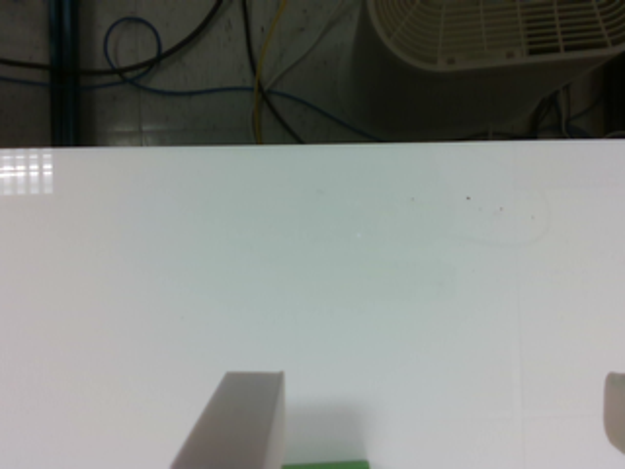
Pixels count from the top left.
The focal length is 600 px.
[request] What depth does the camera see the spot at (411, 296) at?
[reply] 0.299 meters
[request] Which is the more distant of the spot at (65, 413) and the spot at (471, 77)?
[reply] The spot at (471, 77)
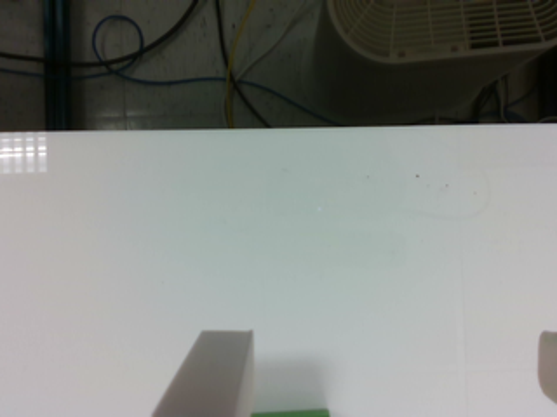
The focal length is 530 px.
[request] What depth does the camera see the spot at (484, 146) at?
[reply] 0.299 meters
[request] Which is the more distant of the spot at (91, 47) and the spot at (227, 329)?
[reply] The spot at (91, 47)
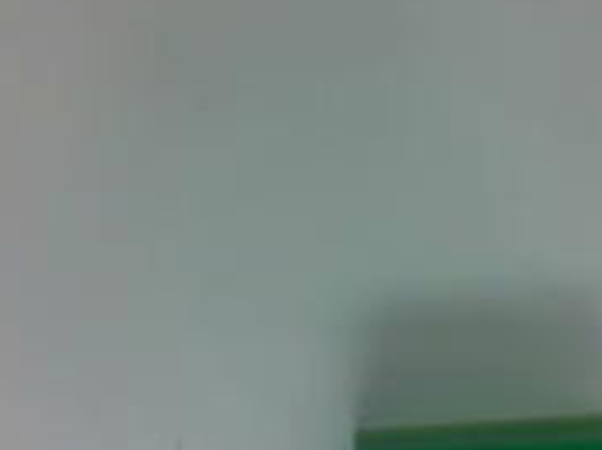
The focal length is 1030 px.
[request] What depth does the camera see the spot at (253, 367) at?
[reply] 0.231 meters
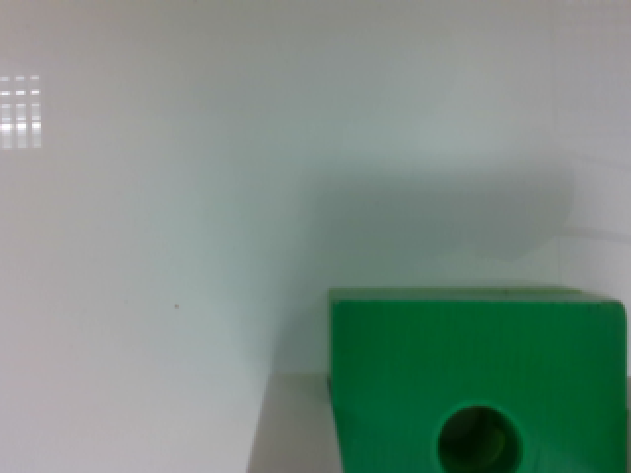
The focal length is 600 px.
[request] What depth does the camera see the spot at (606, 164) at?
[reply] 0.132 meters
